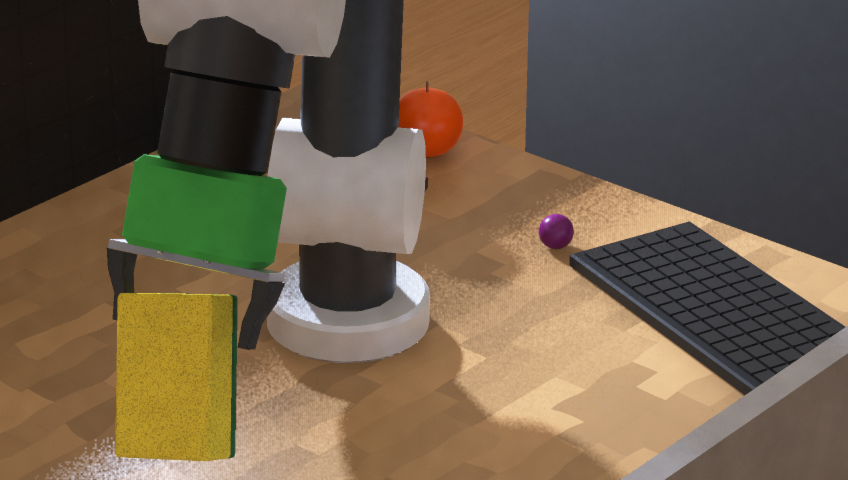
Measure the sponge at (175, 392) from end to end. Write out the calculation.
Actual size ~ 10.5 cm
Endpoints: (175, 459), (177, 293)
Size in pixels = sqrt((177 - 175)**2 + (459 - 293)**2) = 166 px
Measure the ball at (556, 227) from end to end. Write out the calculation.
Actual size ~ 3.0 cm
Endpoints: (556, 214), (556, 248)
Size in pixels = 248 - 214 = 34 px
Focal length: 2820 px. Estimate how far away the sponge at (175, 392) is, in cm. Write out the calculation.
Distance from the camera = focal length * actual size / size in pixels = 2820 * 10.5 / 166 = 178.4 cm
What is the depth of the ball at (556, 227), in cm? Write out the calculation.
Distance from the camera = focal length * actual size / size in pixels = 2820 * 3.0 / 34 = 248.8 cm
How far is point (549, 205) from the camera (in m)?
2.60
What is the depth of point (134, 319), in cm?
180.4
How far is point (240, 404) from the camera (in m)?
2.28
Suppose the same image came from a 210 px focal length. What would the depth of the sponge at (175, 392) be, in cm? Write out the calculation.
Distance from the camera = focal length * actual size / size in pixels = 210 * 10.5 / 166 = 13.3 cm
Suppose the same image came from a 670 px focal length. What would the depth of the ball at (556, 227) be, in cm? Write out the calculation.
Distance from the camera = focal length * actual size / size in pixels = 670 * 3.0 / 34 = 59.1 cm
